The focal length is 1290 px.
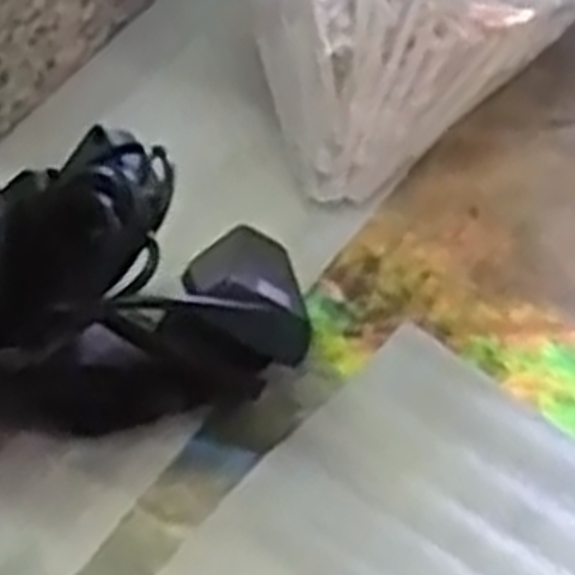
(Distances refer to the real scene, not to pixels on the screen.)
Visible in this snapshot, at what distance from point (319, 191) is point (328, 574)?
0.144m

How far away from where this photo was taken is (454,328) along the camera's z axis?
0.437m

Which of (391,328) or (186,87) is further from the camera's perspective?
(186,87)

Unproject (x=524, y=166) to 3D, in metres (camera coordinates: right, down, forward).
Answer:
(0.087, -0.045, 0.487)

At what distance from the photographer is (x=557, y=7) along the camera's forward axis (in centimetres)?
45.7

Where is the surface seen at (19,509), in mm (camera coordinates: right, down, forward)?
(-80, 66, 388)

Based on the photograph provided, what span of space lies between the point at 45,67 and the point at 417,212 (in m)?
0.156

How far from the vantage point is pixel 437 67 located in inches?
17.73

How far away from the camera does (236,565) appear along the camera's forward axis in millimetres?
377

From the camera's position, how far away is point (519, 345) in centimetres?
43.2

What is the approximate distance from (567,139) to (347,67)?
0.316ft

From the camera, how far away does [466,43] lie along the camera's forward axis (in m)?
0.449

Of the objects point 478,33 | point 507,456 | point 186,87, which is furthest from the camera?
point 186,87

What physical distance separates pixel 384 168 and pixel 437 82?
0.117 feet

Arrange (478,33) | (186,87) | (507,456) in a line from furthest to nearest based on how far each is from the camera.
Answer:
(186,87)
(478,33)
(507,456)

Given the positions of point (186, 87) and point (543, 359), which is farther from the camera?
point (186, 87)

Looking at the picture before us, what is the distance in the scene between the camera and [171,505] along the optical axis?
1.284 ft

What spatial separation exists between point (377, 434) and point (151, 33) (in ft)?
0.728

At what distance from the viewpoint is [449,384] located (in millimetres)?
415

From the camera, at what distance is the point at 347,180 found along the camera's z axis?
461 mm

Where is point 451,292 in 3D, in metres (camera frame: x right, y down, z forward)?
(0.055, 0.001, 0.446)

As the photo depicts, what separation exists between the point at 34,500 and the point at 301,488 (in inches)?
3.12
